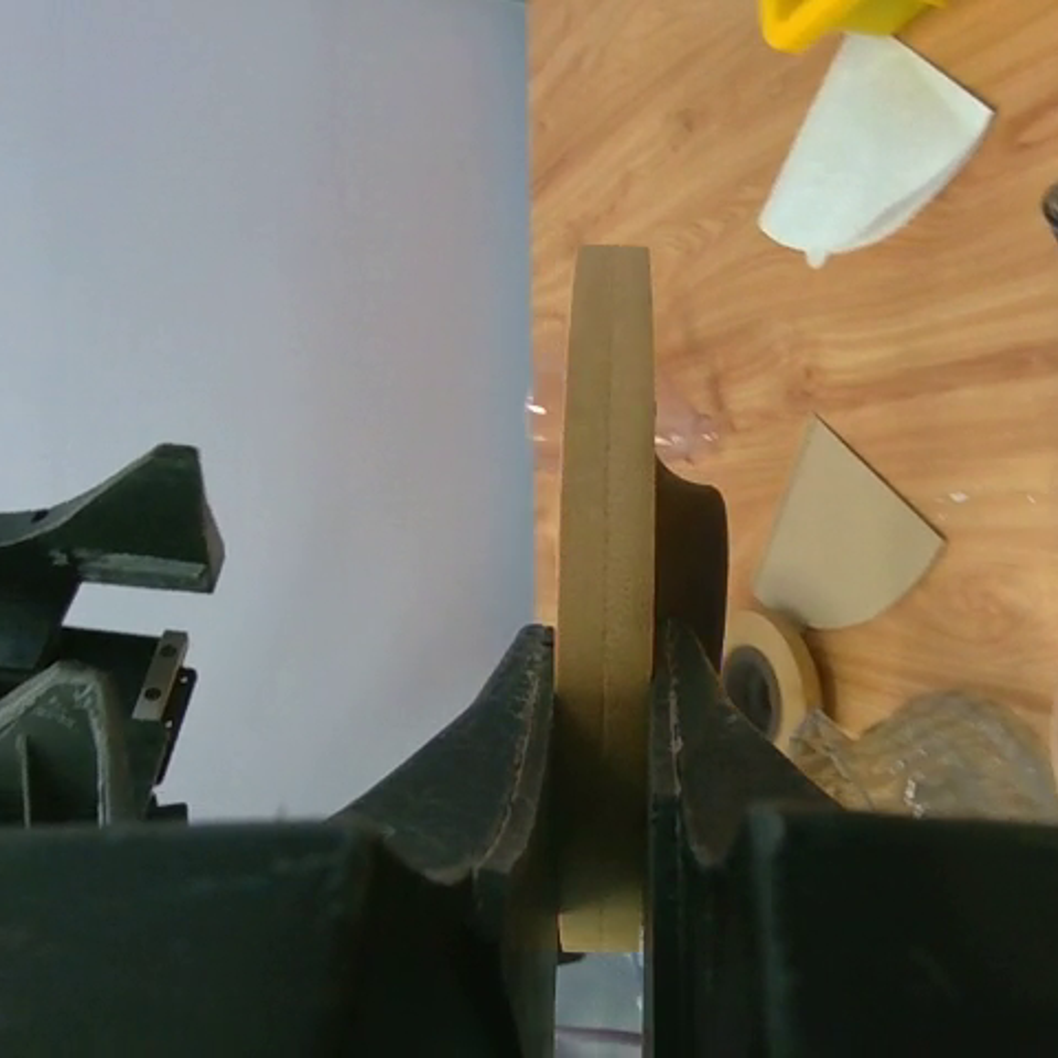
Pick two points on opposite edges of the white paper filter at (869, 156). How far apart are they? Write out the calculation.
Actual size ≈ 10.8 cm
Endpoints: (805, 256), (931, 61)
Size in the image = sqrt((931 - 805)^2 + (256 - 61)^2) = 232 px
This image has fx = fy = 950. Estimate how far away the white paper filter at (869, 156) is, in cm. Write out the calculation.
Distance = focal length * actual size / size in the image = 950 * 10.8 / 232 = 44.2 cm
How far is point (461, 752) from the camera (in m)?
0.089
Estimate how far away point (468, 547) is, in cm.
90.4
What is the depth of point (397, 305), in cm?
87.4
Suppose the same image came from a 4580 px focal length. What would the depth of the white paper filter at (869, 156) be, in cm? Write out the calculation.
Distance = focal length * actual size / size in the image = 4580 * 10.8 / 232 = 213.2 cm
